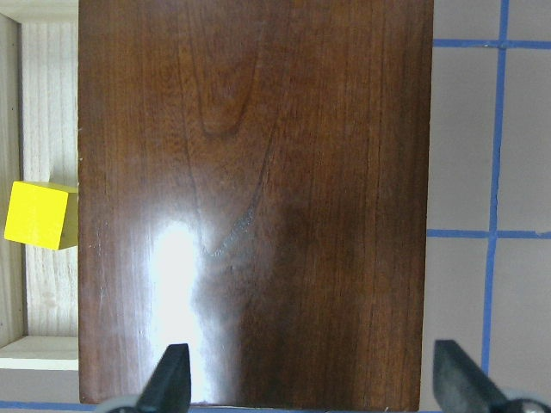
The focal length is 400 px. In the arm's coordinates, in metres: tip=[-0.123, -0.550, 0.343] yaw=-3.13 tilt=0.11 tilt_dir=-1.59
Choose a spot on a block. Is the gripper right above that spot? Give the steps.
Block: at (43, 210)
Spot straight below the gripper: (295, 285)
Gap right in the image ≈ -0.206 m
Gap up in the image ≈ 0.059 m
Image right, in the arm's axes = (cos(yaw), sin(yaw)) = (cos(-3.13), sin(-3.13)) = (-1.000, -0.012)
Image up, in the arm's axes = (-sin(yaw), cos(yaw)) = (0.012, -1.000)
Move = gap right * image right + gap up * image up = -0.206 * (-1.000, -0.012) + 0.059 * (0.012, -1.000) = (0.207, -0.057) m
Target = tip + move = (-0.123, -0.550) + (0.207, -0.057) = (0.084, -0.607) m
Length of the move = sqrt(0.207^2 + (-0.057)^2) = 0.215 m
Lined up (within 0.02 m)? 0.215 >= 0.02, so no
